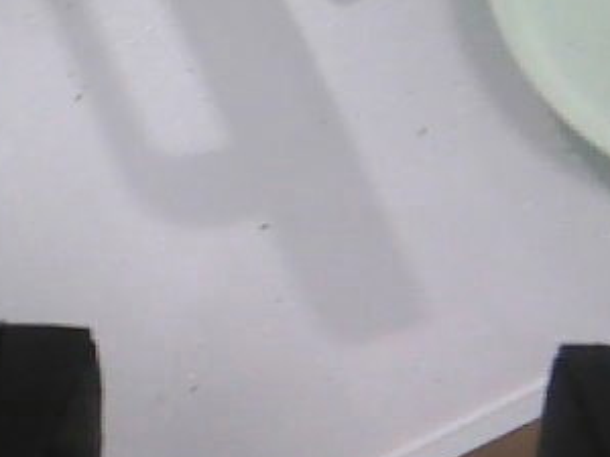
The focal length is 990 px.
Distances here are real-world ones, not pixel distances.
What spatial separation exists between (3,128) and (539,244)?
196 millimetres

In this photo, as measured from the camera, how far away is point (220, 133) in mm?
348

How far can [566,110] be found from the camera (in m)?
0.30

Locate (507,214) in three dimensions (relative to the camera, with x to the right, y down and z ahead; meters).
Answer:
(0.066, -0.005, 0.322)

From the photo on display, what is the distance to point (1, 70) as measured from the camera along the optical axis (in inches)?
14.63

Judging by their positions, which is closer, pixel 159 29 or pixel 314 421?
pixel 314 421

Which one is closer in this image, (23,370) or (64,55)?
(23,370)

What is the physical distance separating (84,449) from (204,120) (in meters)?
0.25

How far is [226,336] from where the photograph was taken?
0.34 metres

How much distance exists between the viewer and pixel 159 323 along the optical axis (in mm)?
341

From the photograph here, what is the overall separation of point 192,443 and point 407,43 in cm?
15.2

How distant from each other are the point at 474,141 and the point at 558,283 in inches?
2.12

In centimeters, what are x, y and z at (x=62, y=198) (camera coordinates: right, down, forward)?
(-8.6, -1.1, 35.7)

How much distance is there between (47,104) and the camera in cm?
36.5

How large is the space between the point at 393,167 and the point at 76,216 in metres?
0.11

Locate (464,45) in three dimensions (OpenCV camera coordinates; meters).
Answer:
(0.054, -0.062, 0.334)

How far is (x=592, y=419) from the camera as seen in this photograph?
96 mm

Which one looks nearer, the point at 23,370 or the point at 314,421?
the point at 23,370

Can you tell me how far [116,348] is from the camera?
0.34 m

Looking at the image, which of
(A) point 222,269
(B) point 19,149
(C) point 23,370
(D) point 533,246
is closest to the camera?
(C) point 23,370

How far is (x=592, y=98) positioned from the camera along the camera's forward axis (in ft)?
1.04

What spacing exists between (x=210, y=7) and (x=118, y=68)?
40mm

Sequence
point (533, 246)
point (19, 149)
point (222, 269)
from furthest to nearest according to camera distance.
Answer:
point (19, 149) > point (222, 269) > point (533, 246)
